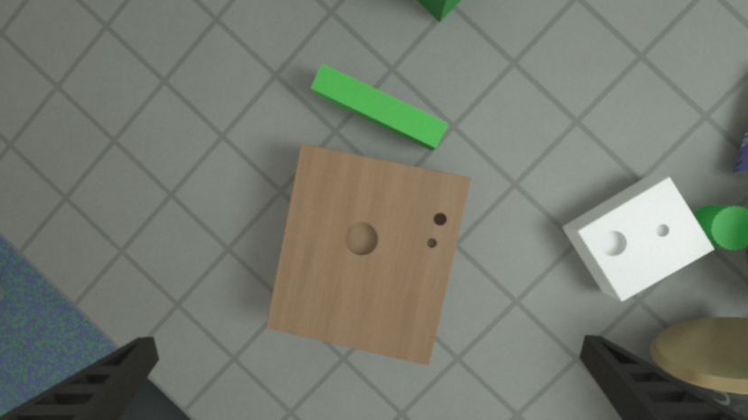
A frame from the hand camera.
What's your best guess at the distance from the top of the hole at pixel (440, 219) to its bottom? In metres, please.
0.010 meters.
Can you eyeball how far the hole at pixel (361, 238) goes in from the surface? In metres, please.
0.006 meters.
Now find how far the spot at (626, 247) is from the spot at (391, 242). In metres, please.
0.140 meters.
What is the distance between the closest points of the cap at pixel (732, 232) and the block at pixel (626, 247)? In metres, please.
0.005 meters.
